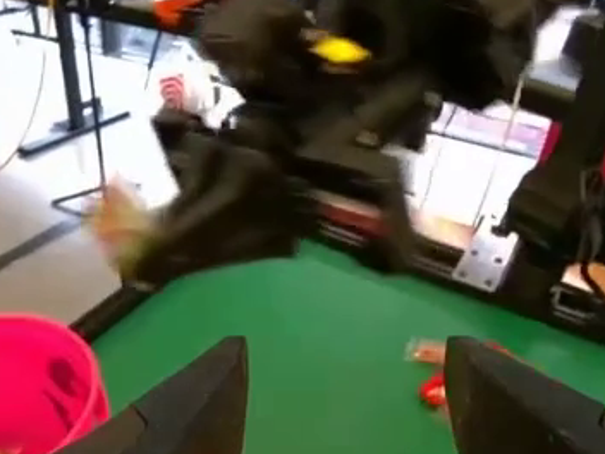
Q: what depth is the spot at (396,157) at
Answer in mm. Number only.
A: 239
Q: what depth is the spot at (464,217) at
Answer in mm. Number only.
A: 776
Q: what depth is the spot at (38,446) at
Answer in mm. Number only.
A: 399
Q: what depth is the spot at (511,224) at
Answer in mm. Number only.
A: 604
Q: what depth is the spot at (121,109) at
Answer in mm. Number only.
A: 3218
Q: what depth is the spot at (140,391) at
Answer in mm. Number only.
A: 474
